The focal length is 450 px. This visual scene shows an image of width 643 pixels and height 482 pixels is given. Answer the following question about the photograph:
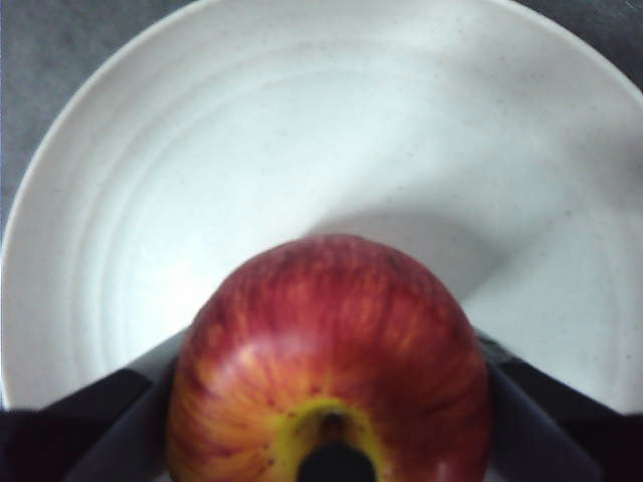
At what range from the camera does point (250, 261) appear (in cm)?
9.3

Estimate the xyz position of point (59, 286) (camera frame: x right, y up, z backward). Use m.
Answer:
(-0.081, -0.014, -0.137)

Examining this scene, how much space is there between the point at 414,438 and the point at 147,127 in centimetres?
10.5

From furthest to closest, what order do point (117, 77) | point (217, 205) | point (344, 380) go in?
point (217, 205), point (117, 77), point (344, 380)

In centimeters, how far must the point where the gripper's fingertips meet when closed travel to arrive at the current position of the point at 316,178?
4.5

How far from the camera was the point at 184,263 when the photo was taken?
0.143 m

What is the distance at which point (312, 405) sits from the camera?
0.079m

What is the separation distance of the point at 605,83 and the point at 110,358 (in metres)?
0.160

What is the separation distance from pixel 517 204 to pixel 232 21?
3.56 inches

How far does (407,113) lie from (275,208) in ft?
0.156

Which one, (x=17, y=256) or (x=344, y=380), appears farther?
(x=17, y=256)

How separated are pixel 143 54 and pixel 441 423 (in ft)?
0.359

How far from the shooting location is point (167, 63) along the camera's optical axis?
118 mm

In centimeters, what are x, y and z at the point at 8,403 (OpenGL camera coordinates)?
(-9.4, -4.8, -13.2)

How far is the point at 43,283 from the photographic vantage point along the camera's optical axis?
134mm

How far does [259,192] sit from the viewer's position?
5.44 inches

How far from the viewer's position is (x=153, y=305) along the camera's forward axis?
0.141m

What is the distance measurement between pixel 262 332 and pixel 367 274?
22mm

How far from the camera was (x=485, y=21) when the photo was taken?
0.372 feet

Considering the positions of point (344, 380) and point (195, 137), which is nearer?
point (344, 380)

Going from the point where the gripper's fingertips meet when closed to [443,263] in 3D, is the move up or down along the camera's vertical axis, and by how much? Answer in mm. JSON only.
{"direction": "up", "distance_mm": 19}

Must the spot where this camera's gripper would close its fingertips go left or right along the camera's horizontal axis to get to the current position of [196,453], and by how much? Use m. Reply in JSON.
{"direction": "left", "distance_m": 0.024}

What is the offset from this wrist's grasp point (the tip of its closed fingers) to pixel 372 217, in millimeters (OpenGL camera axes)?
(13, 33, -4)

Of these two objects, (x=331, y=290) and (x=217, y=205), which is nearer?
(x=331, y=290)

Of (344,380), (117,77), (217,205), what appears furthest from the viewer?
(217,205)

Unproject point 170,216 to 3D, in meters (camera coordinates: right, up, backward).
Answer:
(-0.049, 0.007, -0.140)

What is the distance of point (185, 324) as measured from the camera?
0.143 meters
